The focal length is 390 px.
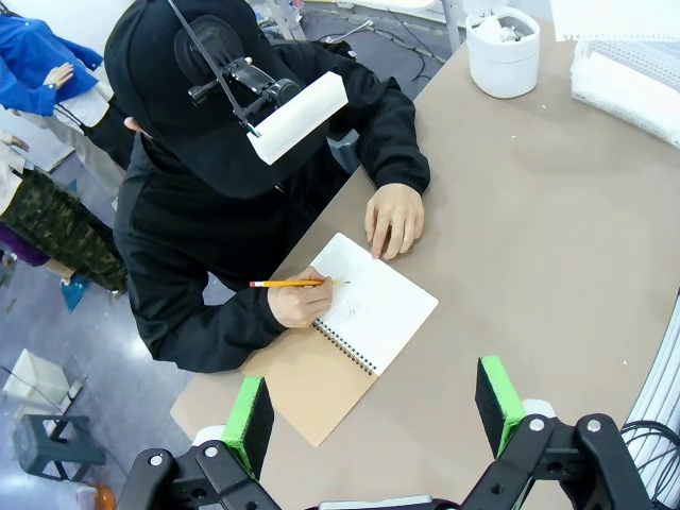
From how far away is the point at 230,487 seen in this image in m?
0.08

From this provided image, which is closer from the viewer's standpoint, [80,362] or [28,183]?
[28,183]

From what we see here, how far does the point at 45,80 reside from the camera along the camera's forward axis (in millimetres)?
1073

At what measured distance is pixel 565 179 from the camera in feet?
1.83

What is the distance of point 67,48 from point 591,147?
1.87 metres

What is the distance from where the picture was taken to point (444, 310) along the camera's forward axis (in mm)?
539

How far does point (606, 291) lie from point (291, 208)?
55.4cm

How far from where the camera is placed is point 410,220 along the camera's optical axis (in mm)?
560

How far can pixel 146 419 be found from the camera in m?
1.57

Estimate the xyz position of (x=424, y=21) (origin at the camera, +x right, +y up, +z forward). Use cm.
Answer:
(57.9, 161.4, 221.6)

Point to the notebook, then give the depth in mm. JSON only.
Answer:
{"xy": [367, 318], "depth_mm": 568}

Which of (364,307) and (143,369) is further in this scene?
(143,369)

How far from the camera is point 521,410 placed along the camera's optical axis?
0.314 ft

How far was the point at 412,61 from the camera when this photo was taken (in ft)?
6.80

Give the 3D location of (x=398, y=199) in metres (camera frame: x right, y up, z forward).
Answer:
(0.091, 0.092, 0.571)

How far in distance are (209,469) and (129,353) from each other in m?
2.02

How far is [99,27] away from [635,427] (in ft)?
12.28

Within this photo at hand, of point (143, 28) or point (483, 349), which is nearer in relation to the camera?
point (143, 28)
